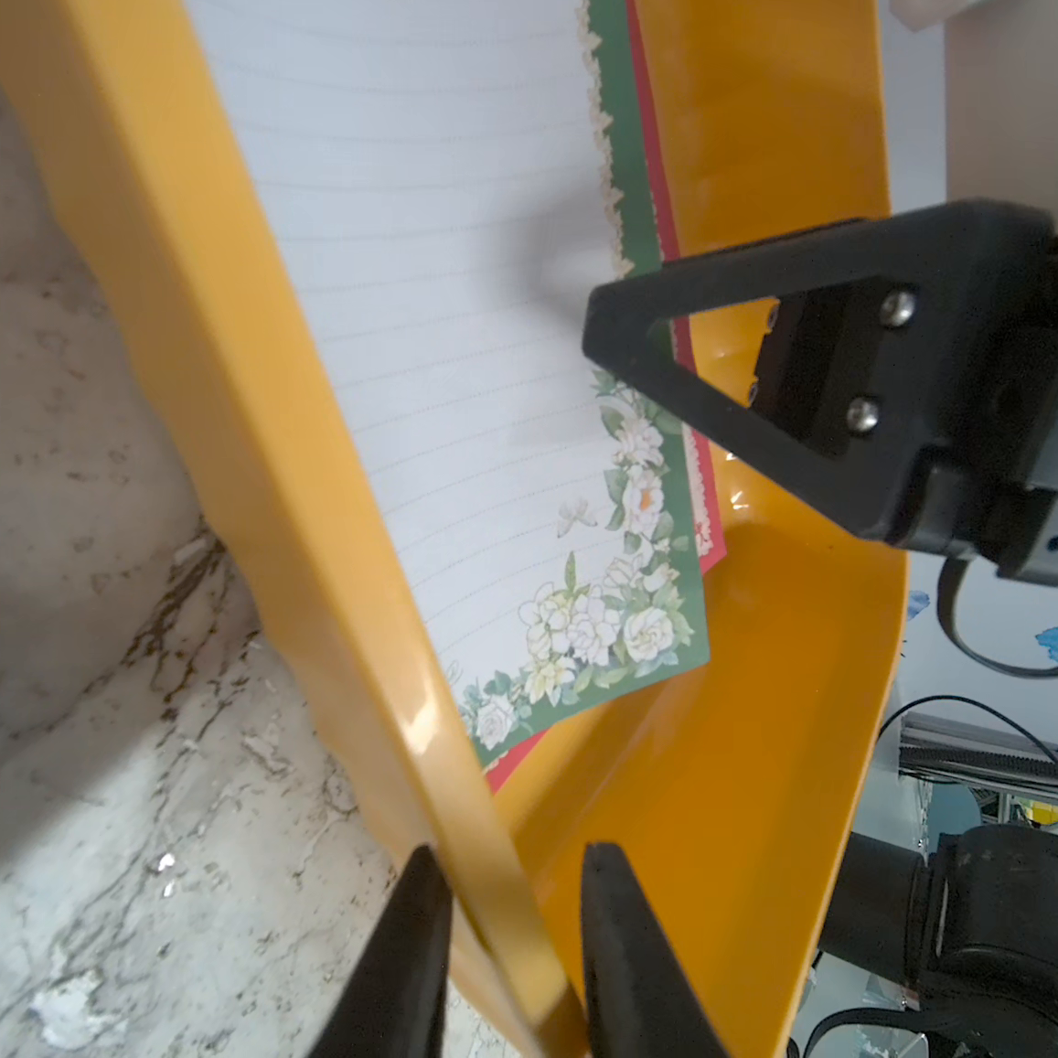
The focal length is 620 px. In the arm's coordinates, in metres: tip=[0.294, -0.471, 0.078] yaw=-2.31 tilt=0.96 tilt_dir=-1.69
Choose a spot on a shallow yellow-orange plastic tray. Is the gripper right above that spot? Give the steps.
Shallow yellow-orange plastic tray: pixel (714, 770)
Going straight down, the gripper lands at: (306, 777)
Error right in the picture ≈ 0.134 m
Error up in the picture ≈ -0.027 m
Picture right, in the arm's axes = (cos(yaw), sin(yaw)) = (cos(-2.31), sin(-2.31)) = (-0.674, -0.739)
Picture up, in the arm's axes = (-sin(yaw), cos(yaw)) = (0.739, -0.674)
Move = error right × picture right + error up × picture up = 0.134 × (-0.674, -0.739) + (-0.027) × (0.739, -0.674) = (-0.110, -0.081) m
Goal = tip + move = (0.294, -0.471) + (-0.110, -0.081) = (0.184, -0.552) m
Distance to move = √((-0.110)² + (-0.081)²) = 0.137 m
Lined up (within 0.02 m)? 0.137 ≥ 0.02, so no
